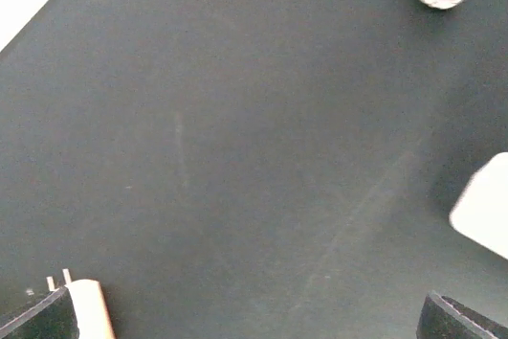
**To widen the gap between the white adapter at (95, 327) and the white power strip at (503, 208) by moving only the white power strip, should it be shoved left or right in the image?**
Right

**In which direction, leftward or rightward from the camera, would a sideways sweep of the white adapter bring it into contact with the white power strip?**
Rightward

